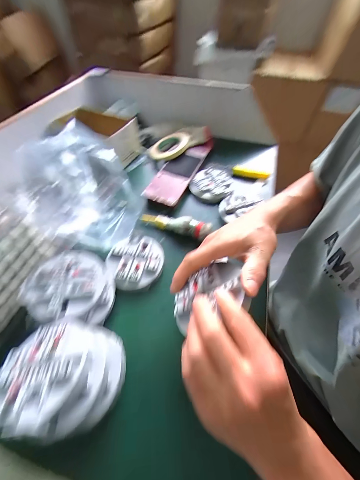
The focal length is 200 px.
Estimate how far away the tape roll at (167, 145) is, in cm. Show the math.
Edge pixels: (149, 156), (189, 136)
Actual span ≈ 12.5 cm
Apparent span = √((189 − 149)² + (156 − 136)²) = 45 px
Distance from the camera = focal length × actual span / apparent span = 200 × 12.5 / 45 = 55.6 cm
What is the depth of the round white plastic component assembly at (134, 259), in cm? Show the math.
Edge pixels: (105, 260), (164, 260)
Actual span ≈ 10.7 cm
Apparent span = 164 − 105 = 59 px
Distance from the camera = focal length × actual span / apparent span = 200 × 10.7 / 59 = 36.3 cm
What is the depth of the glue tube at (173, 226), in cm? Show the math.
Edge pixels: (143, 214), (211, 232)
Actual span ≈ 14.4 cm
Apparent span = √((211 − 143)² + (232 − 214)²) = 70 px
Distance from the camera = focal length × actual span / apparent span = 200 × 14.4 / 70 = 41.1 cm
